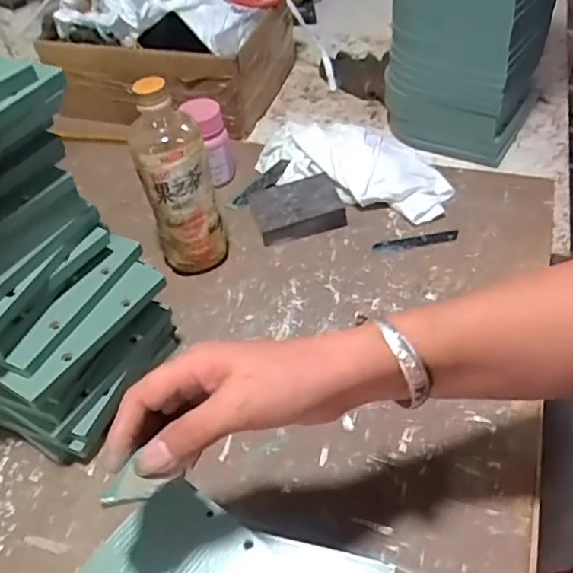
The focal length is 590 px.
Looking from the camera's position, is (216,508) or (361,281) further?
(361,281)

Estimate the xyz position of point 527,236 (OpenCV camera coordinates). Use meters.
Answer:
(0.260, -0.054, 0.631)

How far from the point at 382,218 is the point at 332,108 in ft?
0.964

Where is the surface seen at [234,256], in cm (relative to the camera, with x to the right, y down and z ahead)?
(-5.8, -3.3, 65.6)

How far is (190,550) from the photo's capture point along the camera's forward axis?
357mm

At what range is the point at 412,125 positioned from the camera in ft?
2.598

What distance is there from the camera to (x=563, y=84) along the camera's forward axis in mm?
870

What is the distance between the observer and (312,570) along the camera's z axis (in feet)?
1.129

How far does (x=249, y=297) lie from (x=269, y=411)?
318 millimetres

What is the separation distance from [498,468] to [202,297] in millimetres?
330

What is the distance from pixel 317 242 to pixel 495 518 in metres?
0.349

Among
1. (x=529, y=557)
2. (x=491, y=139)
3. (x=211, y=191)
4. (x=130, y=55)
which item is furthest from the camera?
(x=130, y=55)

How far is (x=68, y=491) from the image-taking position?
48.3 cm

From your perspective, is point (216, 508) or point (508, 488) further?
point (508, 488)

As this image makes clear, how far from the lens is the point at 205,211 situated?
60.3 centimetres

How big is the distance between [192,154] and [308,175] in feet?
0.691

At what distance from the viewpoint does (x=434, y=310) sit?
33.9 centimetres

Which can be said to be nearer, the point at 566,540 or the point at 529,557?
the point at 529,557

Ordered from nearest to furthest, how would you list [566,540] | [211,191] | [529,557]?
[529,557] → [211,191] → [566,540]

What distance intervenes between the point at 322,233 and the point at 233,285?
125 millimetres

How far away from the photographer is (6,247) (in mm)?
436

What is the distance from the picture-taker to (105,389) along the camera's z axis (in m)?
0.504

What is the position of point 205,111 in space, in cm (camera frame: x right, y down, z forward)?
(-10.1, -21.7, 72.6)
